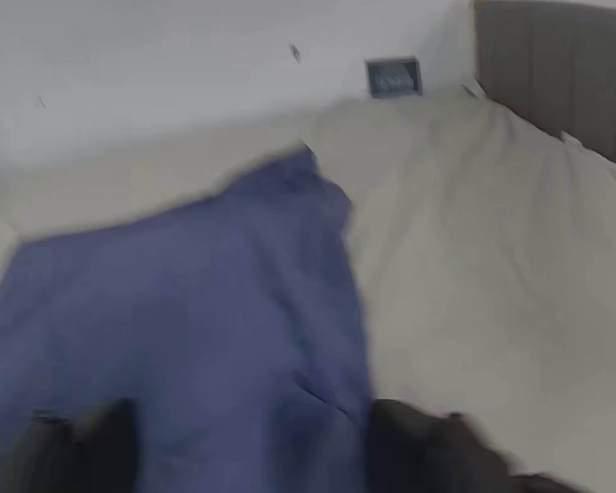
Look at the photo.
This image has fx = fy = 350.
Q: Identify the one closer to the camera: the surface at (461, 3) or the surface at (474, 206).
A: the surface at (474, 206)
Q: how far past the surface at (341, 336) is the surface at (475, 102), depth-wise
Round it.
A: roughly 0.55 m
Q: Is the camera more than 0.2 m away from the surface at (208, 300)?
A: yes
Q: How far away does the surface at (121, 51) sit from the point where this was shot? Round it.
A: roughly 0.95 m
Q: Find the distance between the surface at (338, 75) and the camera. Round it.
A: roughly 1.07 m
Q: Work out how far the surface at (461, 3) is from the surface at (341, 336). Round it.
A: roughly 1.17 m
